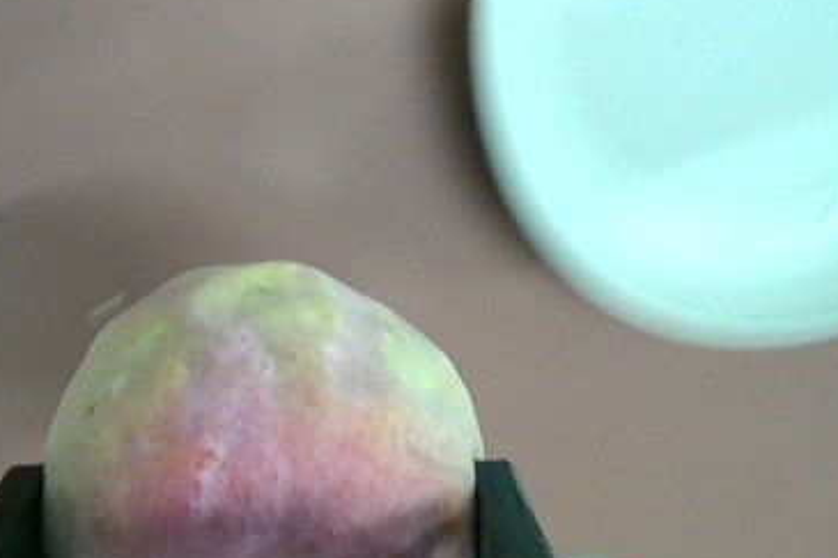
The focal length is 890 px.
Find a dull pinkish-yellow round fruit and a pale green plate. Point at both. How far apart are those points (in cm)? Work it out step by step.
Dull pinkish-yellow round fruit: pixel (265, 444), depth: about 12.5 cm
Pale green plate: pixel (761, 12), depth: about 27.3 cm
Offset across the image: about 16.8 cm
Depth offset = 27.3 - 12.5 = 14.8 cm
Straight-line distance = sqrt(offset across the image^2 + depth offset^2) = sqrt(16.8^2 + 14.8^2) = 22.4 cm
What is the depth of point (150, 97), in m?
0.256
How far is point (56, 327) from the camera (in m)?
0.276
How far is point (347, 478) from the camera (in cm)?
12.6
